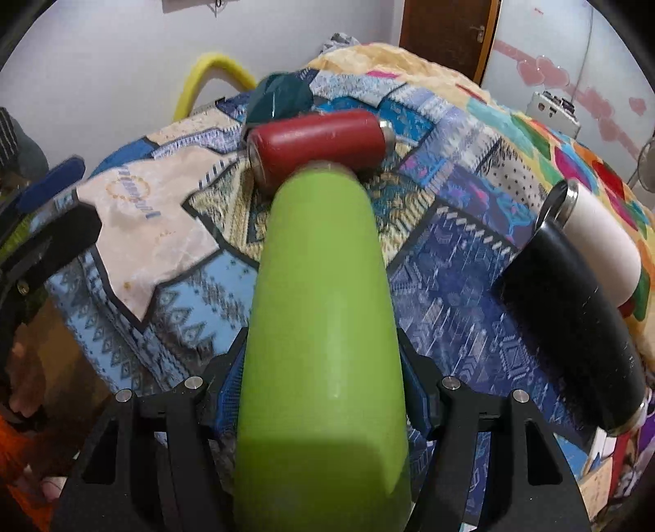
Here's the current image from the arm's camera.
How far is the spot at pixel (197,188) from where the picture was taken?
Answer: 206 millimeters
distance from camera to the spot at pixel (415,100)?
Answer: 386 millimeters
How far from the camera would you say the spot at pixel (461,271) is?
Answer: 165 millimeters
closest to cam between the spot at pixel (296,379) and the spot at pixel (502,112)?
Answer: the spot at pixel (296,379)
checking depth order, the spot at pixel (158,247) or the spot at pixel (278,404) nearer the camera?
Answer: the spot at pixel (278,404)
